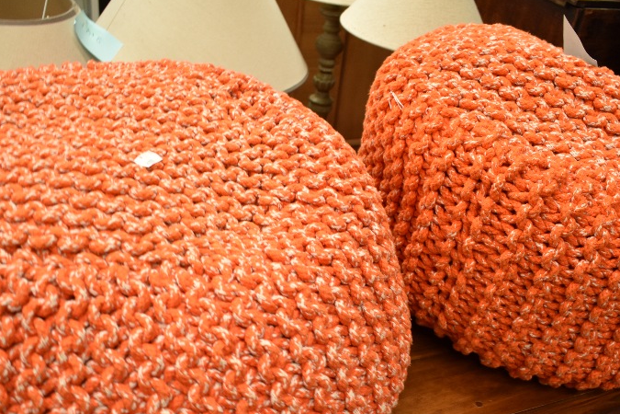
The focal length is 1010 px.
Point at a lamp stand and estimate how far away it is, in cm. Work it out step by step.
Pixel: (326, 59)
Opposite edges: (321, 116), (333, 5)
Span in pixels = sqrt((333 - 321)^2 + (116 - 5)^2) = 112 px
True span ≈ 16.1 cm
Depth = focal length * true span / span in pixels = 1010 * 16.1 / 112 = 145.2 cm
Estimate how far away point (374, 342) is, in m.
0.89
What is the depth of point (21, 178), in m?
0.84
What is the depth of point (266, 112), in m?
0.95
